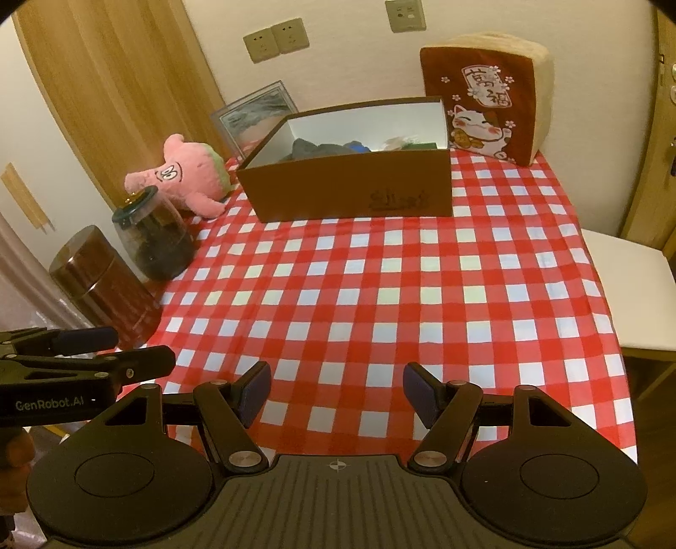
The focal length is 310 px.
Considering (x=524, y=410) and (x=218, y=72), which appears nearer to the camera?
(x=524, y=410)

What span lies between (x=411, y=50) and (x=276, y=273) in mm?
638

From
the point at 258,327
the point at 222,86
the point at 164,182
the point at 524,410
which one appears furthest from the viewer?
the point at 222,86

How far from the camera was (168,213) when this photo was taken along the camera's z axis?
0.492 m

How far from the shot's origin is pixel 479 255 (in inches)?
15.73

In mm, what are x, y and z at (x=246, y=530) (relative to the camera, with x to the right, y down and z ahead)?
(-14, 37, 38)

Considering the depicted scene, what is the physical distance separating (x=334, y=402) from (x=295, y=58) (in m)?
0.816

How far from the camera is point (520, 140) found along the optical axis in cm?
45.6

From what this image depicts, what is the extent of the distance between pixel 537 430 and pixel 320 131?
27.56 inches

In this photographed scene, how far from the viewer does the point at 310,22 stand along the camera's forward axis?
57.5cm

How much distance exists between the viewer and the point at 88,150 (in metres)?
0.412

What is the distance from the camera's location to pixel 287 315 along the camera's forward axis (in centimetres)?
41.6

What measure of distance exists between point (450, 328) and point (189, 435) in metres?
0.320

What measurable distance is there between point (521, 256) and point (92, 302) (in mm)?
614

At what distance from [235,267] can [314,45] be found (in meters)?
0.612

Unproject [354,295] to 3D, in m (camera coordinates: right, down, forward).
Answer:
(0.023, 0.005, 0.410)

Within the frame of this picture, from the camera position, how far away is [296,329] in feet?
1.302

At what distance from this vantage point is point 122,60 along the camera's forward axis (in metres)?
0.421

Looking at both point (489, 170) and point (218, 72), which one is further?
point (218, 72)

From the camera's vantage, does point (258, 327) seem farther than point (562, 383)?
Yes

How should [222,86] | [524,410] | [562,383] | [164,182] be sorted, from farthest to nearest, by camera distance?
1. [222,86]
2. [164,182]
3. [562,383]
4. [524,410]

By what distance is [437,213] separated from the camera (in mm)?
458

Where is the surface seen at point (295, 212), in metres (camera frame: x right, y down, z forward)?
(-0.070, -0.136, 0.530)
